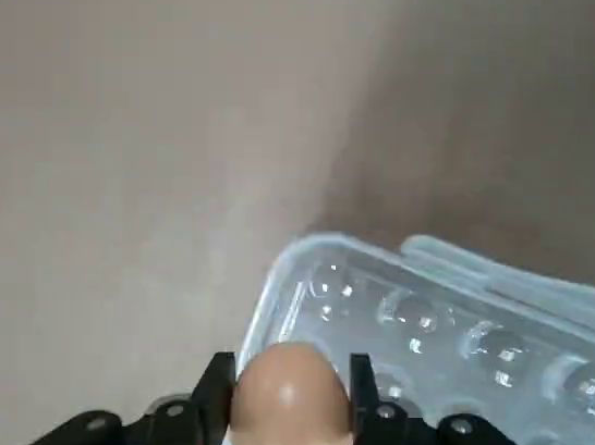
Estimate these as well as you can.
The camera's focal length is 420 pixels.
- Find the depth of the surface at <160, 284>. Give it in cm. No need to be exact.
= 25
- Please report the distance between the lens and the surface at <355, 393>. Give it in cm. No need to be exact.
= 12
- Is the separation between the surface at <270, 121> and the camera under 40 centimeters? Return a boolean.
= true
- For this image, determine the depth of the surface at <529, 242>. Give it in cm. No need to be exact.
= 21
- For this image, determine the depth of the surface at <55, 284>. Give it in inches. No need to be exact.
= 10
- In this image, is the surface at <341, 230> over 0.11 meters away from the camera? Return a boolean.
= true
